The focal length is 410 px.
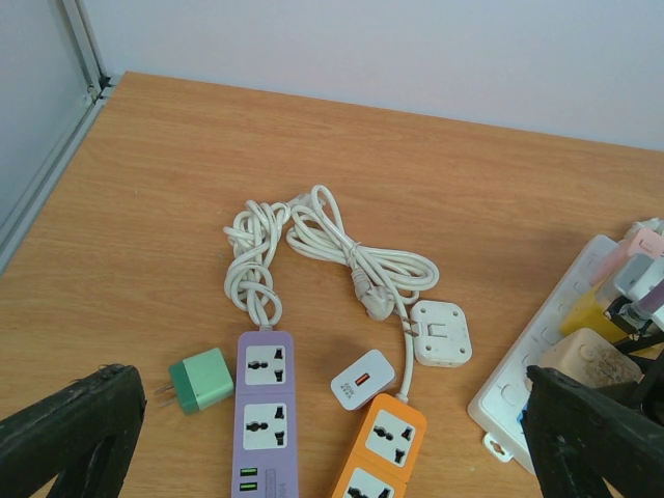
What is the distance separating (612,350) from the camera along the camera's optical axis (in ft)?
1.105

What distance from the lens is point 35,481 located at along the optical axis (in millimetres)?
63

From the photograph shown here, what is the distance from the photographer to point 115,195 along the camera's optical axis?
1.529 feet

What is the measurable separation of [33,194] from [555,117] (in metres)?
0.745

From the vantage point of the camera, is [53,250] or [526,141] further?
[526,141]

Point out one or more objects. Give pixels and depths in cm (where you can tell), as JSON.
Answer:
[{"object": "purple strip", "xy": [265, 399], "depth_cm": 33.1}, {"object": "green charger", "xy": [199, 380], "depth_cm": 33.6}, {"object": "small white charger", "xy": [363, 378], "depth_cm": 32.7}, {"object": "orange strip", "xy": [390, 437], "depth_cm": 33.2}, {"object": "white square adapter", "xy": [442, 331], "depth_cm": 40.5}, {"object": "coiled white cable", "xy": [311, 244]}]

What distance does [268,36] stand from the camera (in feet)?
1.826

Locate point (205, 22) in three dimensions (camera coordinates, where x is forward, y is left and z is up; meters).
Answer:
(0.545, 0.166, 0.303)

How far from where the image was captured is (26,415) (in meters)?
0.069

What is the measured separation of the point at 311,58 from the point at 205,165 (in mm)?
223

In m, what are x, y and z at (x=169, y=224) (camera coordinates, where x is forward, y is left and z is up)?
(0.453, 0.178, 0.024)

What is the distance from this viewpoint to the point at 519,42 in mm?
546

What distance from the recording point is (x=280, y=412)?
0.326m

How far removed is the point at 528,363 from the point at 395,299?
0.452ft

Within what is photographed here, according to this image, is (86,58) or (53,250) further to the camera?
(86,58)

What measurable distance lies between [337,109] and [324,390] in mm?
420

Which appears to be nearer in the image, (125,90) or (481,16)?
(481,16)

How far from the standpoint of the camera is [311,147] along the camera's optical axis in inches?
22.03
